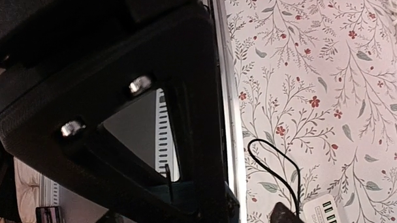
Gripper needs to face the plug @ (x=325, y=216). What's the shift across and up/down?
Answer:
Right by 18.7 cm, down by 16.7 cm.
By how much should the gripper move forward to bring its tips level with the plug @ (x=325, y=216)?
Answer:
Around 9.8 cm.
